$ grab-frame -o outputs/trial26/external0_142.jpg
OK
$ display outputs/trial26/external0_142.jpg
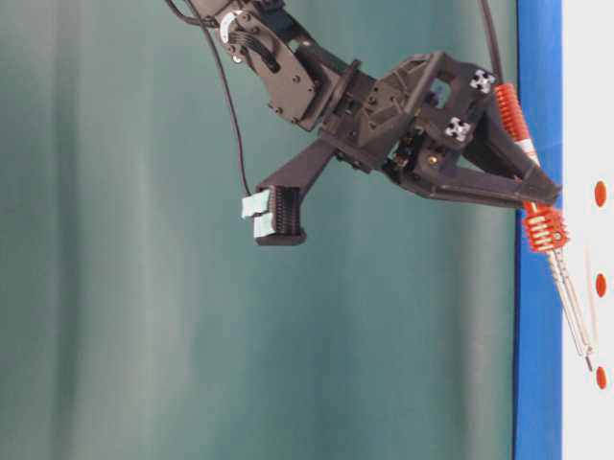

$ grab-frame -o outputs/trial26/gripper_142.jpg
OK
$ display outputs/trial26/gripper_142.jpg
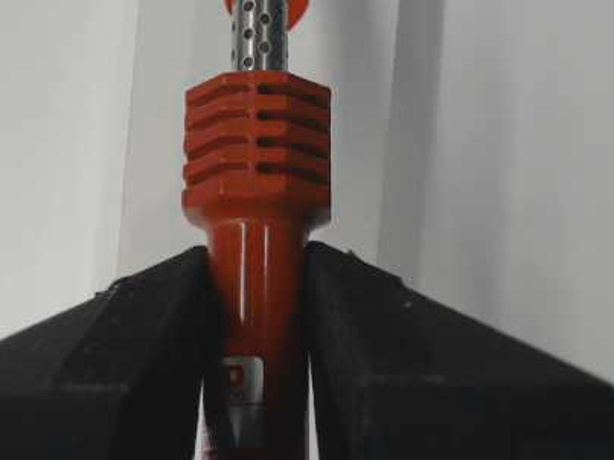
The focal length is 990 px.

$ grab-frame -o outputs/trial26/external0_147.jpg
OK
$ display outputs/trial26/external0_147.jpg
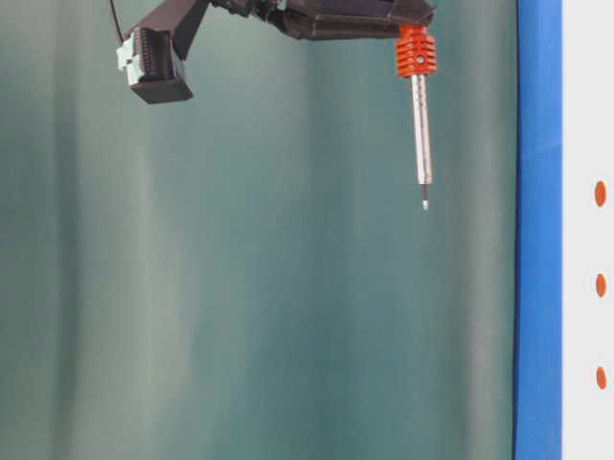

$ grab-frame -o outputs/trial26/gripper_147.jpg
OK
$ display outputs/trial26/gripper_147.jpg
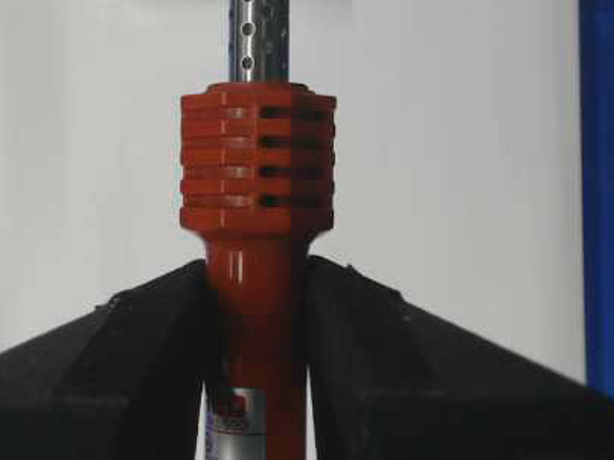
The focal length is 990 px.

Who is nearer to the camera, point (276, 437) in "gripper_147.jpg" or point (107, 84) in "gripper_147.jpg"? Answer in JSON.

{"value": "point (276, 437) in \"gripper_147.jpg\""}

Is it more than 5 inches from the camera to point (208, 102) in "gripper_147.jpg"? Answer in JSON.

{"value": true}

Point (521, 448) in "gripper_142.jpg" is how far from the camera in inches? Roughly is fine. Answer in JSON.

{"value_in": 3}

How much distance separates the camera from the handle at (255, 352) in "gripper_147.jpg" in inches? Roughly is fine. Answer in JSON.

{"value_in": 6}

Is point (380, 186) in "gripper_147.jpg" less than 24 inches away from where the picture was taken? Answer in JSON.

{"value": true}

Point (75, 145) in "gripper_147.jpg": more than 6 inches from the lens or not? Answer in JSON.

{"value": true}

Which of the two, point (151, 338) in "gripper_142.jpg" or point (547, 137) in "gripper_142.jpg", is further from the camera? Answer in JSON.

{"value": "point (547, 137) in \"gripper_142.jpg\""}

